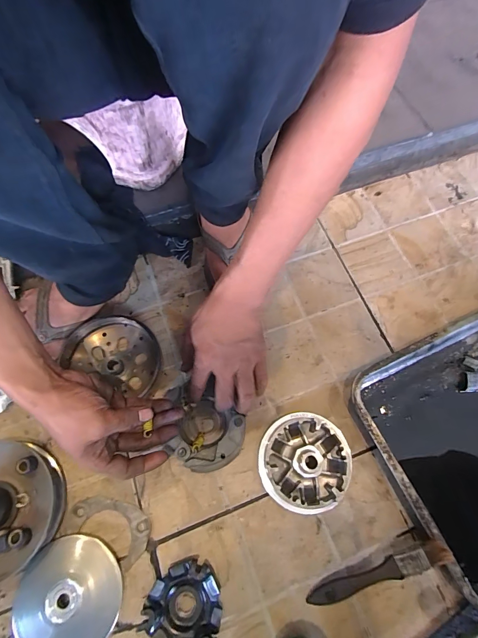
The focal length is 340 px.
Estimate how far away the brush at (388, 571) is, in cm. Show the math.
Opposite edges: (306, 599), (446, 549)
Real span across the view ≈ 16.8 cm
Apparent span = √((446 − 306)² + (599 − 549)²) = 149 px
Distance = focal length × real span ÷ apparent span = 340 × 16.8 ÷ 149 = 38.3 cm
